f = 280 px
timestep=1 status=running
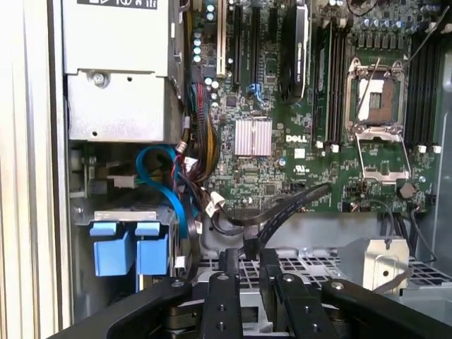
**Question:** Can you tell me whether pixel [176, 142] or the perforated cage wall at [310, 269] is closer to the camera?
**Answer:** pixel [176, 142]

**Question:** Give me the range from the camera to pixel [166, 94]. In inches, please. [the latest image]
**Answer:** 8

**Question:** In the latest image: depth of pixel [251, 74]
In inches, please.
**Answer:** 13

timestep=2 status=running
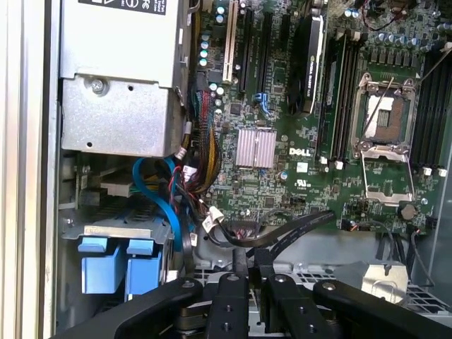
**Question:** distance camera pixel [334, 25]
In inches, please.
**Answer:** 12

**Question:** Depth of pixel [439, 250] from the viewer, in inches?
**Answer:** 14

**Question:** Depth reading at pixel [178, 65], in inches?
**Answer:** 8

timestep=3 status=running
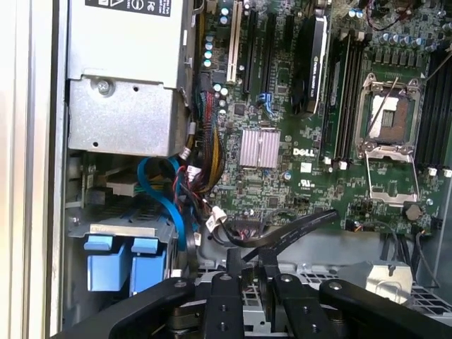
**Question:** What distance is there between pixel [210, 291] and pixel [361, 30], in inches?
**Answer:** 13

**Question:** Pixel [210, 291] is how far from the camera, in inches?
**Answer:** 5

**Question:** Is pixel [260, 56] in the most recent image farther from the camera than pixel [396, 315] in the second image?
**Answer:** Yes.

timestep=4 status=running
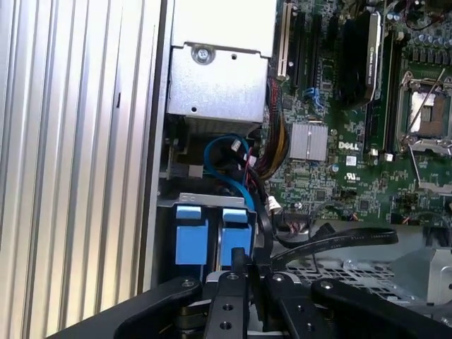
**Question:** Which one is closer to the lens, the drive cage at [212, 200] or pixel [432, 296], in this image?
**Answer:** drive cage at [212, 200]

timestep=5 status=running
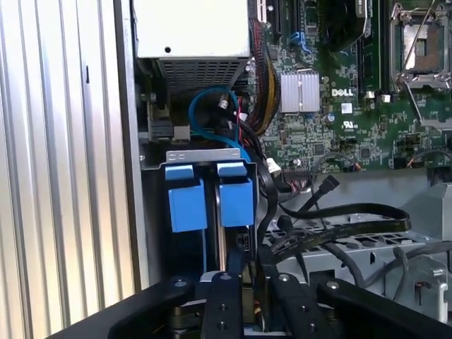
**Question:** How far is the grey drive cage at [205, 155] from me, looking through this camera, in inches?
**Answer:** 6

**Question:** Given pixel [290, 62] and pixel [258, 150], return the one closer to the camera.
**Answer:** pixel [258, 150]

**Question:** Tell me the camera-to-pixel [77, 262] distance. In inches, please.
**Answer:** 12

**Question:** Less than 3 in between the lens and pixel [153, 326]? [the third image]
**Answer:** No.

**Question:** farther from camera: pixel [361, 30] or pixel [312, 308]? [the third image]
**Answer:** pixel [361, 30]

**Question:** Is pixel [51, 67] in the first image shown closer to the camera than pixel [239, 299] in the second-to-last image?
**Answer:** No.

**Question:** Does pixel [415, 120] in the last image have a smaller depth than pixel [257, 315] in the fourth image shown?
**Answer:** No.

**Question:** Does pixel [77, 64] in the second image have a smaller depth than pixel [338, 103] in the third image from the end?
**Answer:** Yes.

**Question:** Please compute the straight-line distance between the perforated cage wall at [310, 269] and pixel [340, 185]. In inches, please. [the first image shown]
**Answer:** 4

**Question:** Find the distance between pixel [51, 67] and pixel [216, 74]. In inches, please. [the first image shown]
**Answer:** 7

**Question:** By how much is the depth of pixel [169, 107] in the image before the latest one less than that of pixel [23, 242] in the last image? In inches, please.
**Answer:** 5

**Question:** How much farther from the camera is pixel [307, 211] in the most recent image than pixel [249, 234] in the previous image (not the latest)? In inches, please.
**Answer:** 5

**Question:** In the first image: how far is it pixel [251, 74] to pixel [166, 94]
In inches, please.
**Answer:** 6

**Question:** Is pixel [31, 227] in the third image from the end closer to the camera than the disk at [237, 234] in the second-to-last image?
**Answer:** No.

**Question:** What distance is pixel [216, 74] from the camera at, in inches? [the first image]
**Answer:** 13

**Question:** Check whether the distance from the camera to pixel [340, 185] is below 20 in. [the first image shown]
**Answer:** Yes.

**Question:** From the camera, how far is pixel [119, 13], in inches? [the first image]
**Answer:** 7

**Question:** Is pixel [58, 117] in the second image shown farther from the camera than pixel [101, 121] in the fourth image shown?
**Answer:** No.

